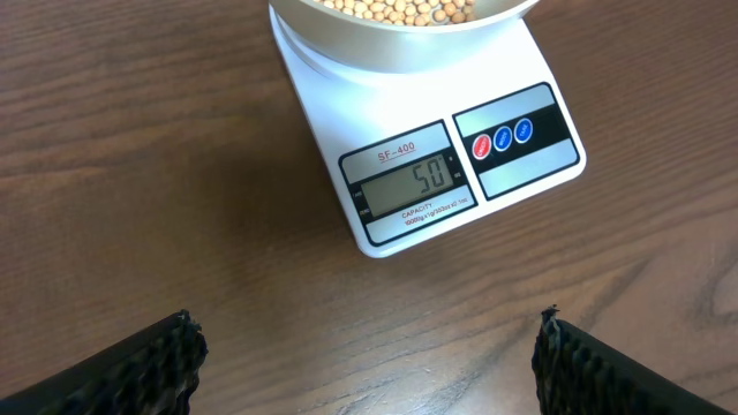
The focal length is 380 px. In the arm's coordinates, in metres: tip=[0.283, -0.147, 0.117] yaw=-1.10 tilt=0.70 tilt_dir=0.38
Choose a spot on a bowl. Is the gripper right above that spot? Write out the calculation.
Bowl: pixel (392, 29)
Spot straight below the gripper: (353, 317)
Offset right in the picture ≈ 0.009 m
Offset up in the picture ≈ 0.106 m
Picture right, in the arm's axes = (cos(yaw), sin(yaw)) = (cos(-1.10), sin(-1.10)) = (0.454, -0.891)
Picture up, in the arm's axes = (-sin(yaw), cos(yaw)) = (0.891, 0.454)
Move = offset right × picture right + offset up × picture up = 0.009 × (0.454, -0.891) + 0.106 × (0.891, 0.454) = (0.099, 0.040) m
Goal = tip + move = (0.283, -0.147) + (0.099, 0.040) = (0.382, -0.107) m
Length of the move = √(0.099² + 0.040²) = 0.107 m
Lined up (within 0.02 m)? 0.107 ≥ 0.02, so no
